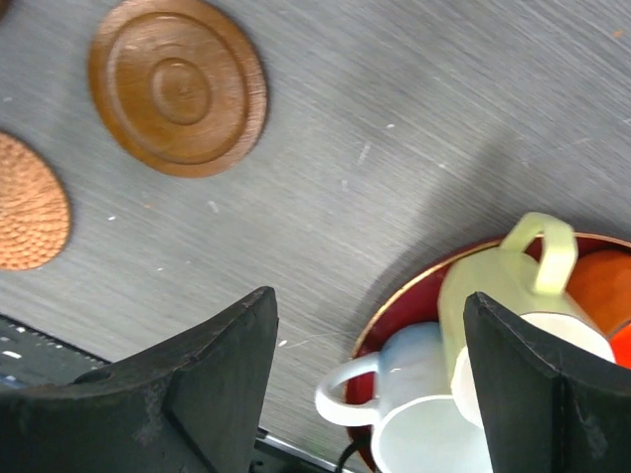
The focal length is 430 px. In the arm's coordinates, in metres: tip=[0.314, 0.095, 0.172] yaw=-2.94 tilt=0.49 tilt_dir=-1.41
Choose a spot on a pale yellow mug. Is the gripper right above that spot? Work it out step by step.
Pale yellow mug: at (525, 282)
Spot straight below the gripper: (368, 182)
Offset right in the image ≈ 0.084 m
Offset up in the image ≈ -0.033 m
Image right, in the arm's axes = (cos(yaw), sin(yaw)) = (cos(-2.94), sin(-2.94)) = (-0.980, -0.200)
Image up, in the arm's axes = (-sin(yaw), cos(yaw)) = (0.200, -0.980)
Move = offset right × image right + offset up × image up = 0.084 × (-0.980, -0.200) + (-0.033) × (0.200, -0.980) = (-0.089, 0.016) m
Goal = tip + move = (0.314, 0.095) + (-0.089, 0.016) = (0.225, 0.111) m
Distance to move = √((-0.089)² + 0.016²) = 0.090 m
Lined up (within 0.02 m)? 0.090 ≥ 0.02, so no
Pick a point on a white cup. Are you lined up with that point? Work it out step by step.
White cup: at (428, 442)
Spot straight below the gripper: (368, 182)
Offset right in the image ≈ 0.038 m
Offset up in the image ≈ -0.153 m
Image right, in the arm's axes = (cos(yaw), sin(yaw)) = (cos(-2.94), sin(-2.94)) = (-0.980, -0.200)
Image up, in the arm's axes = (-sin(yaw), cos(yaw)) = (0.200, -0.980)
Move = offset right × image right + offset up × image up = 0.038 × (-0.980, -0.200) + (-0.153) × (0.200, -0.980) = (-0.068, 0.142) m
Goal = tip + move = (0.314, 0.095) + (-0.068, 0.142) = (0.246, 0.237) m
Distance to move = √((-0.068)² + 0.142²) = 0.157 m
Lined up (within 0.02 m)? 0.157 ≥ 0.02, so no
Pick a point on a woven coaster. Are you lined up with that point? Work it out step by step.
Woven coaster: at (16, 209)
Spot straight below the gripper: (368, 182)
Offset right in the image ≈ -0.250 m
Offset up in the image ≈ -0.017 m
Image right, in the arm's axes = (cos(yaw), sin(yaw)) = (cos(-2.94), sin(-2.94)) = (-0.980, -0.200)
Image up, in the arm's axes = (-sin(yaw), cos(yaw)) = (0.200, -0.980)
Move = offset right × image right + offset up × image up = -0.250 × (-0.980, -0.200) + (-0.017) × (0.200, -0.980) = (0.242, 0.067) m
Goal = tip + move = (0.314, 0.095) + (0.242, 0.067) = (0.556, 0.162) m
Distance to move = √(0.242² + 0.067²) = 0.251 m
Lined up (within 0.02 m)? 0.251 ≥ 0.02, so no
